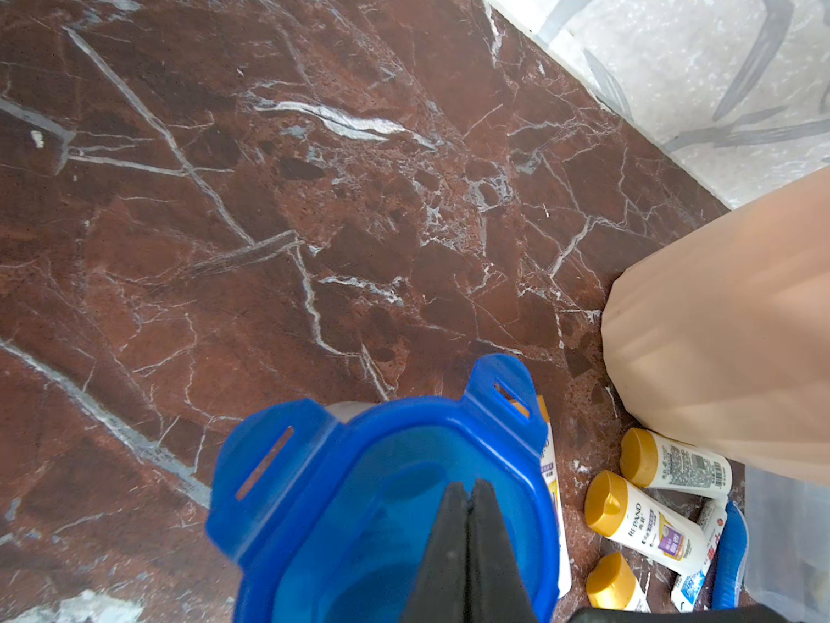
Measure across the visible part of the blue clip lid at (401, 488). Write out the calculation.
Physical span: about 9.0 cm
Edges: (212, 491), (546, 487)
Apparent span = sqrt((546 - 212)^2 + (491 - 487)^2) = 334 px
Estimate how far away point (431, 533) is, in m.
0.08
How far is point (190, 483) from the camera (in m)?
0.19
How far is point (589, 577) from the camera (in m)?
0.28
